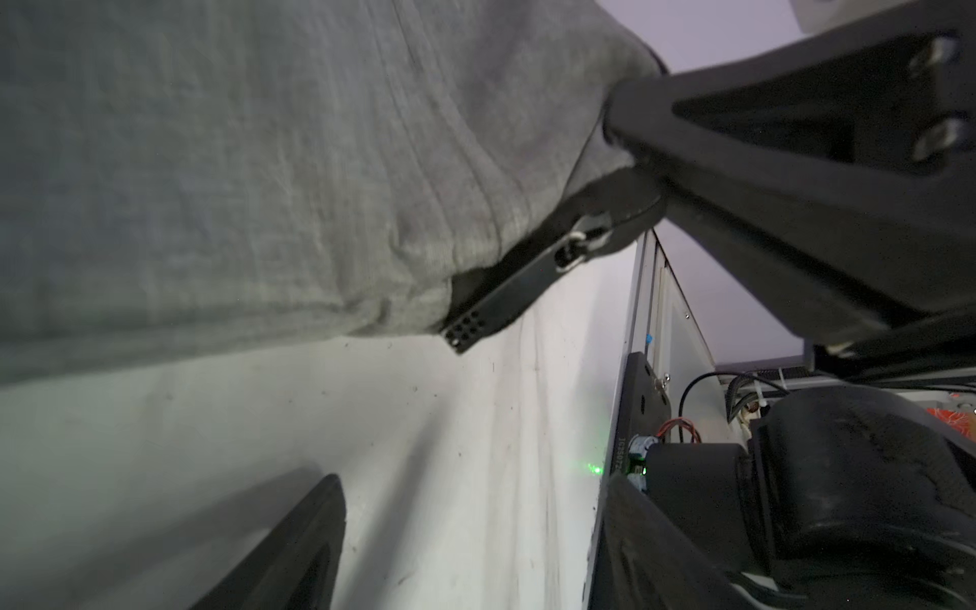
Q: How should the TCP move, along its own three axes, to reach the grey fabric at 266,163? Round it.
A: The gripper-frame move from the fingertips to the grey fabric at 266,163 is 5cm to the left, 8cm up and 1cm forward.
